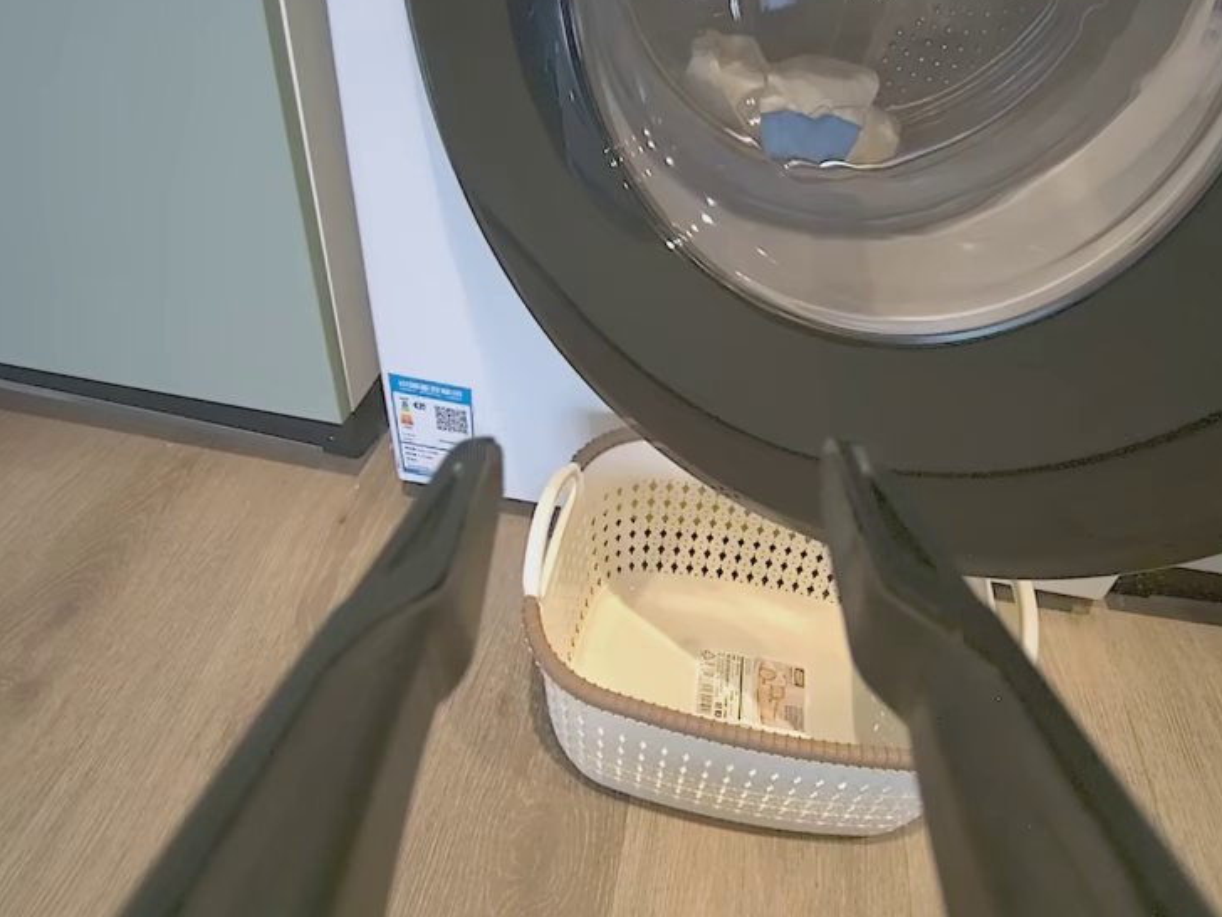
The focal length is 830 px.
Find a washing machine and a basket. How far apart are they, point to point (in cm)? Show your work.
Washing machine: pixel (850, 36), depth ≈ 46.0 cm
Basket: pixel (657, 724), depth ≈ 42.7 cm
Difference across the image ≈ 38.3 cm
Depth difference = 46.0 - 42.7 = 3.3 cm
Total distance = √(difference across the image² + depth difference²) = √(38.3² + 3.3²) = 38.4 cm
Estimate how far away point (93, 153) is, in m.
0.555
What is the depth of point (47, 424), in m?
0.800
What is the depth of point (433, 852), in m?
0.507
